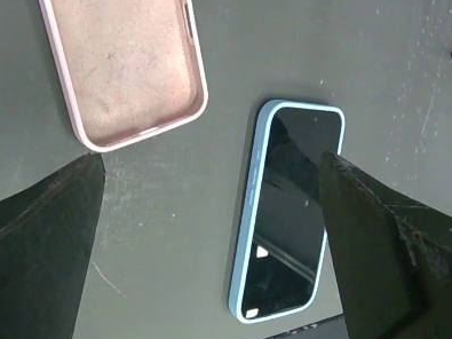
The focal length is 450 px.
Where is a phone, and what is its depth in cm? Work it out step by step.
Pixel: (283, 235)
Edges: (268, 318), (304, 103)
Span in the image = √((304 − 268)² + (318 − 103)²) = 218 px
Actual span ≈ 15.2 cm
Distance = focal length × actual span ÷ span in the image = 450 × 15.2 ÷ 218 = 31.4 cm
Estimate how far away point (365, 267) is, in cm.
10.3
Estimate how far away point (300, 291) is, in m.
0.323
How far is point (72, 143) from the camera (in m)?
0.225
